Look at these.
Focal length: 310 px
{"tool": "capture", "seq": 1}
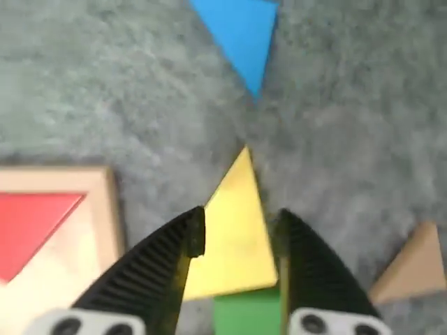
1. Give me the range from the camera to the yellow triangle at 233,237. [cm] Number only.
14.8
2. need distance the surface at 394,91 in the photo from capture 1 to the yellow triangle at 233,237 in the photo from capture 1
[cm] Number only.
9.3
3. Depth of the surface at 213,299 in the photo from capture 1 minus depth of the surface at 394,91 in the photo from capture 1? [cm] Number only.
3.6
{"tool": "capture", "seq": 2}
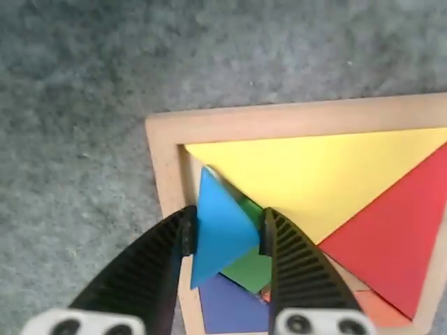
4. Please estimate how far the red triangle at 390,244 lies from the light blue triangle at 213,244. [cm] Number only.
7.5
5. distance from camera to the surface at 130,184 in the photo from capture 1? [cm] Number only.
14.9
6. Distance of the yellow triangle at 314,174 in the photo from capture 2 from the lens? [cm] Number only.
12.0
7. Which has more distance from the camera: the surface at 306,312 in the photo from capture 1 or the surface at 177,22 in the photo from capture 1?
surface at 177,22 in the photo from capture 1
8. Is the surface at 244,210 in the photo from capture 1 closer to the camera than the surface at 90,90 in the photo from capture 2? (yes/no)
no
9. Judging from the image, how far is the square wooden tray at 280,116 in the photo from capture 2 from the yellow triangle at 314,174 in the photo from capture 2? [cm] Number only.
2.7
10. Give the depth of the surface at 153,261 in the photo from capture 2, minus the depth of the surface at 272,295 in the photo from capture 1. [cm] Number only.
-5.7
